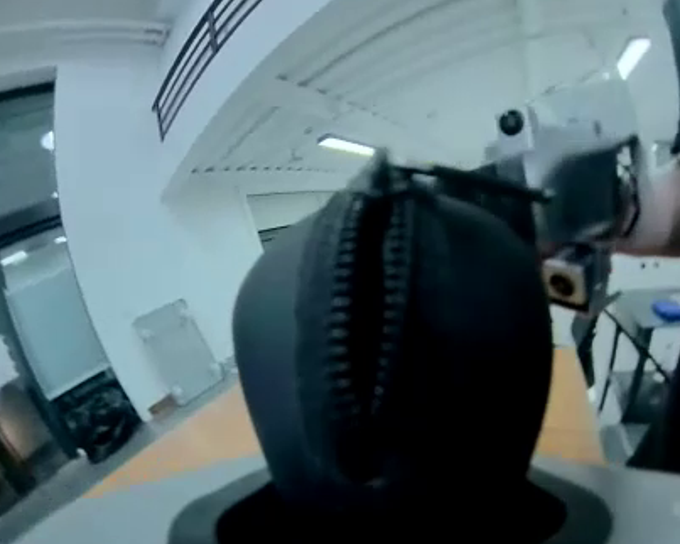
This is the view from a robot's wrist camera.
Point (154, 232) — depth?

2693 millimeters

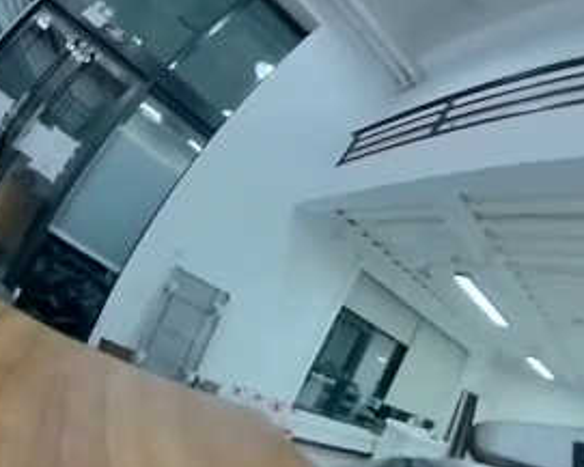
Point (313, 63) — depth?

3962 millimeters

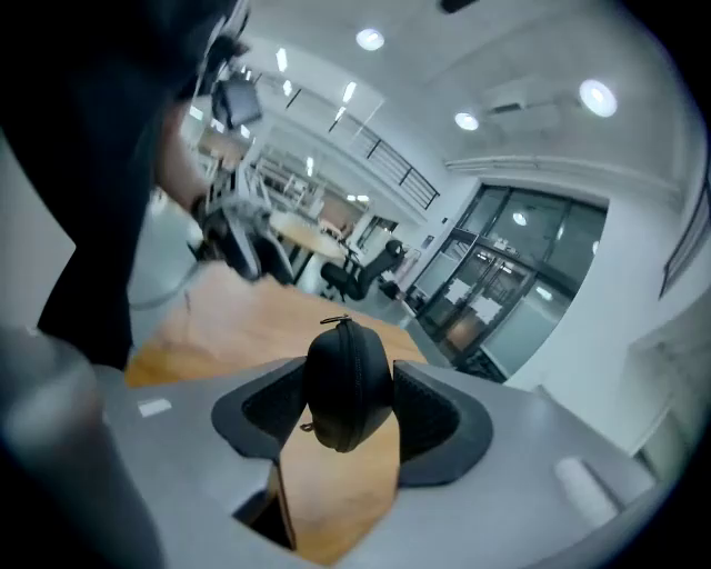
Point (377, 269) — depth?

1687 millimeters

